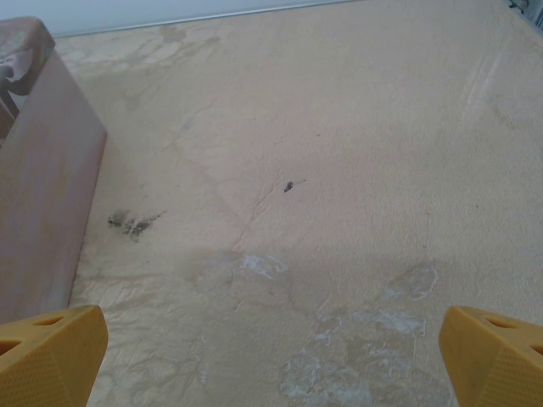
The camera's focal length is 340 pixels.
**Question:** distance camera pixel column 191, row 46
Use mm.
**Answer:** About 331mm from the camera.

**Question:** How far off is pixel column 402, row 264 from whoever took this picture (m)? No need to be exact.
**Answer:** It's roughly 0.17m from the lens.

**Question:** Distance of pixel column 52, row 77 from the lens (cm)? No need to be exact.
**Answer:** Depth: 19cm.

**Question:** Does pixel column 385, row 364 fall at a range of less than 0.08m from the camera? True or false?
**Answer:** False.

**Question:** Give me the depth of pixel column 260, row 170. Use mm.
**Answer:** Roughly 217mm from the viewpoint.

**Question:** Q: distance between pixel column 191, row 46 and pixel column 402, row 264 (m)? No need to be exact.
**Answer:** Around 0.29m, point to point.

